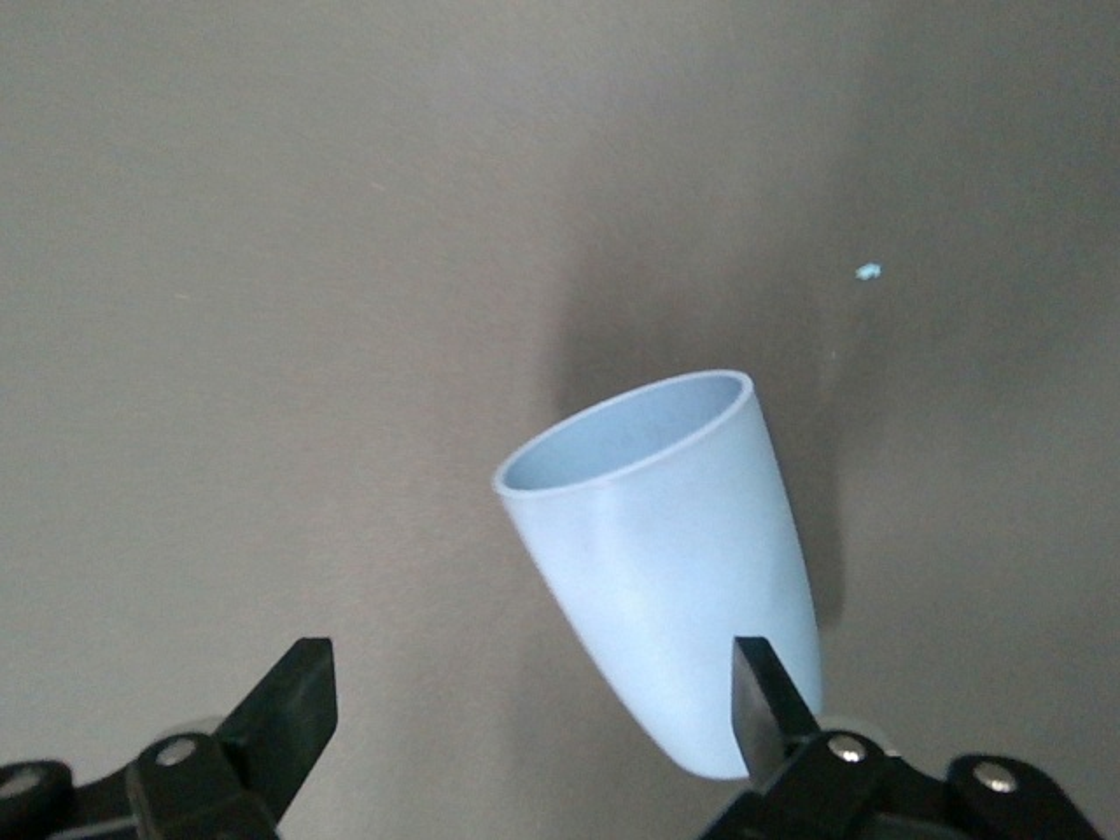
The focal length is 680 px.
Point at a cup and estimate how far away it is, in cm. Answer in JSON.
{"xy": [648, 506], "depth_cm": 15.4}
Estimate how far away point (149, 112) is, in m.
0.230
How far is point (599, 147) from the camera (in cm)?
21.7
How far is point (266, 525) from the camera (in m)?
0.252
